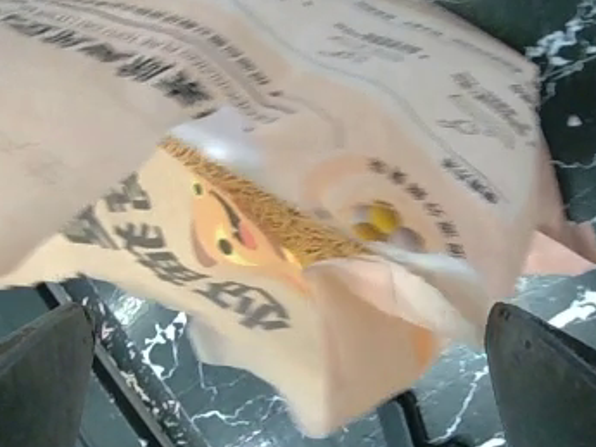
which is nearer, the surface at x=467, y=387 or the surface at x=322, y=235 The surface at x=322, y=235
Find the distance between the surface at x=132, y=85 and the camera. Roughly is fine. 15 cm
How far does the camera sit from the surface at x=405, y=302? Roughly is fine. 15 cm
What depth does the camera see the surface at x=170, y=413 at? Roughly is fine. 44 cm
